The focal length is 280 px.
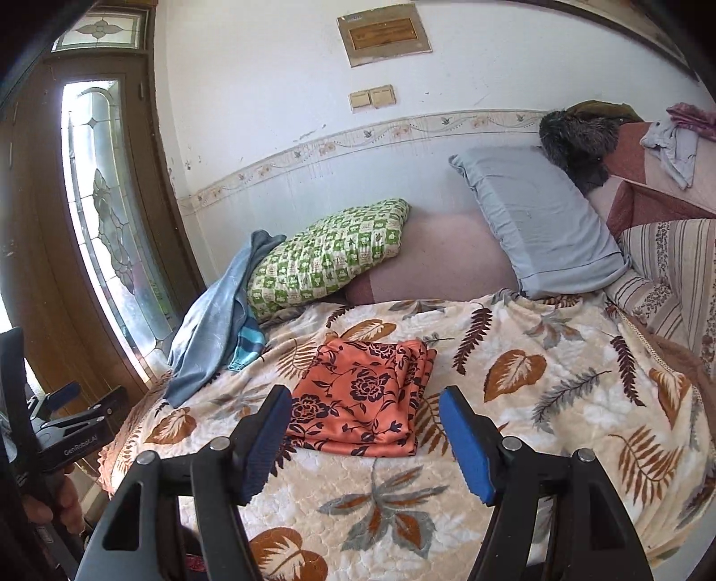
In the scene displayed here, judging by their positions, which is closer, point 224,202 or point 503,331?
point 503,331

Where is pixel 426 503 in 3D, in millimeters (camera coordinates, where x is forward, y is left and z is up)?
(290, -83, -248)

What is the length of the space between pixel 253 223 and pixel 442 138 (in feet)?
2.96

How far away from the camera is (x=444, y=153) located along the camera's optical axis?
865mm

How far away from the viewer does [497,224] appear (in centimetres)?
67.3

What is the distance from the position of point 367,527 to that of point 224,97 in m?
1.58

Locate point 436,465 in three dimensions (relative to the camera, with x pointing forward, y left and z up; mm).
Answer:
(341, -104, -217)

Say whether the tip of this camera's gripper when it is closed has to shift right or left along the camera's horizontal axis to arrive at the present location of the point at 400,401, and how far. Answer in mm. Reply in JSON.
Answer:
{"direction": "right", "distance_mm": 58}

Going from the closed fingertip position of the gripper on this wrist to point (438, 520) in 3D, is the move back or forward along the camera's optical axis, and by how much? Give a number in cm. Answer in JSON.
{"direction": "forward", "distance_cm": 13.4}

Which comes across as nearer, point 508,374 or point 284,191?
point 508,374

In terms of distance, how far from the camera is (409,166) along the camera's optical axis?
0.92m

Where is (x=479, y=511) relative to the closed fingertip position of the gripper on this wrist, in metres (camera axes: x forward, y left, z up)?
(0.124, -0.144, -0.209)

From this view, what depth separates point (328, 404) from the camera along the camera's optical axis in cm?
44.3

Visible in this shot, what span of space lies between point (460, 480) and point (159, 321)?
1.30m

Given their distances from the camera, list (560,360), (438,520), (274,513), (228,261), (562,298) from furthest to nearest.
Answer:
(228,261) → (562,298) → (560,360) → (274,513) → (438,520)

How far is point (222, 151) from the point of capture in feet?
3.32

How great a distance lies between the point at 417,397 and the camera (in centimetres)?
42.2

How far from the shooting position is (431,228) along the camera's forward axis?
0.83m

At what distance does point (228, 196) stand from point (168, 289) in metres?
0.53

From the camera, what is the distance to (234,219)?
117.8cm

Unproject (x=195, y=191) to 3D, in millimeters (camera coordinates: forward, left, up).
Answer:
(1133, 872, 643)

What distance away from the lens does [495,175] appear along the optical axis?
68.6 cm

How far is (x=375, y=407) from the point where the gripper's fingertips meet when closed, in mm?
320

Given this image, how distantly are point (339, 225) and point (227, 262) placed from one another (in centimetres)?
80.6

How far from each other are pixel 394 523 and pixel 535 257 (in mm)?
641

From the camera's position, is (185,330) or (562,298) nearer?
(562,298)

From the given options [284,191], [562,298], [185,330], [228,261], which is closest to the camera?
[562,298]
